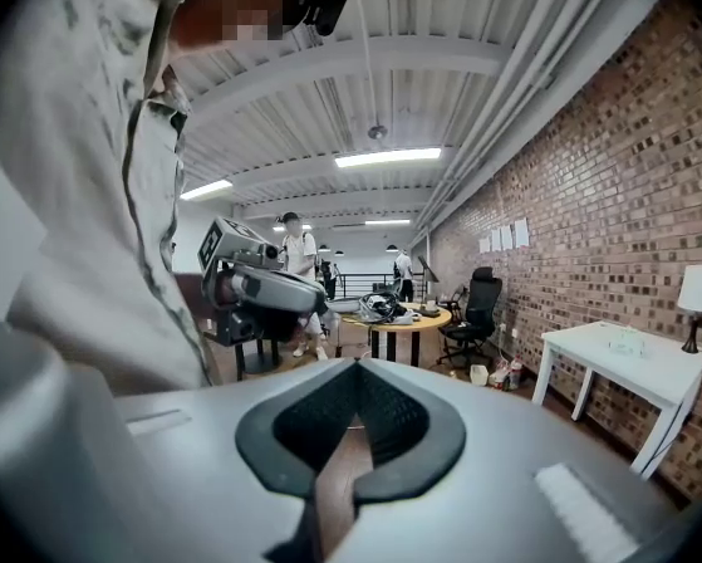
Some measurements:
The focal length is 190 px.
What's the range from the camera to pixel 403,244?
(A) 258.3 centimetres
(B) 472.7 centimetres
B
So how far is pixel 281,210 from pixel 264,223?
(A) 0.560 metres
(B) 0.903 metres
B
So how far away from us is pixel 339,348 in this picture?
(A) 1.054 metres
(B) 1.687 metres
B
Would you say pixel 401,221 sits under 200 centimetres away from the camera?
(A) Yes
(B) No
B
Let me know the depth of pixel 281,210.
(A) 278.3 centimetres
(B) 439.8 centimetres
B
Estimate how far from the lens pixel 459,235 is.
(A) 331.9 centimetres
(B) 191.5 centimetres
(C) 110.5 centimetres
A
